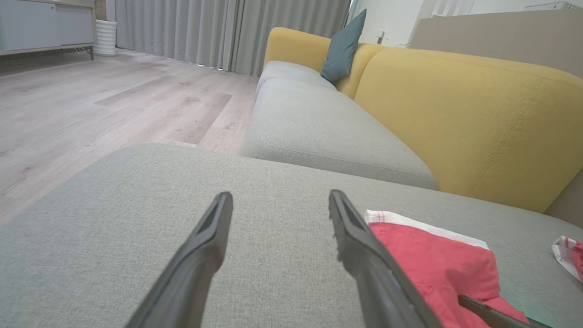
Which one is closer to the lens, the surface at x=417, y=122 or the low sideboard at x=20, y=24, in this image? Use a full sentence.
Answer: In the depth comparison of the surface at x=417, y=122 and the low sideboard at x=20, y=24, the closer one is the surface at x=417, y=122.
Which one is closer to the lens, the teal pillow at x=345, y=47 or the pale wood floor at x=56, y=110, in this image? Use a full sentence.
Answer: In the depth comparison of the teal pillow at x=345, y=47 and the pale wood floor at x=56, y=110, the closer one is the pale wood floor.
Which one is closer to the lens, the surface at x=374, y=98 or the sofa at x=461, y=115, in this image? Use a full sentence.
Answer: In the depth comparison of the surface at x=374, y=98 and the sofa at x=461, y=115, the closer one is the sofa at x=461, y=115.
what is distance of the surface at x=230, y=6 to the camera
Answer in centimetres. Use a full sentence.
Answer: The surface at x=230, y=6 sits 320.7 centimetres from the camera.
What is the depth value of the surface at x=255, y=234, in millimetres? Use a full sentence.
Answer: Relative to the camera, the surface at x=255, y=234 sits at a depth of 276 millimetres.
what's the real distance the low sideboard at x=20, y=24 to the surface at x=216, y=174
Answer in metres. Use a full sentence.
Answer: As the crow flies, the low sideboard at x=20, y=24 to the surface at x=216, y=174 is 2.316 metres.
